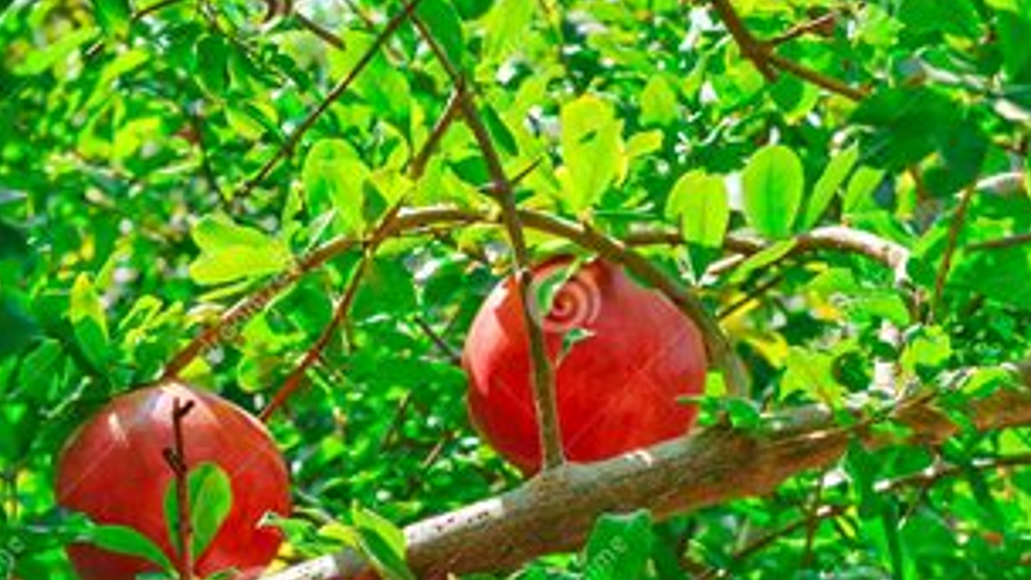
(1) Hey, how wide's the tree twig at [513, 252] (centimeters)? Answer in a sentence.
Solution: From the image, the width of the tree twig at [513, 252] is estimated at 0.6 centimetres.
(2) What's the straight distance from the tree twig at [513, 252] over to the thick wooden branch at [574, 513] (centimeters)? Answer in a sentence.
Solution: Measured in 3D, the distance from the tree twig at [513, 252] to the thick wooden branch at [574, 513] is 10.7 centimetres.
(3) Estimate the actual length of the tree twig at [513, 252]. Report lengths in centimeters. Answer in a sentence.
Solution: The real-world length of the tree twig at [513, 252] comes to approximately 17.3 centimetres.
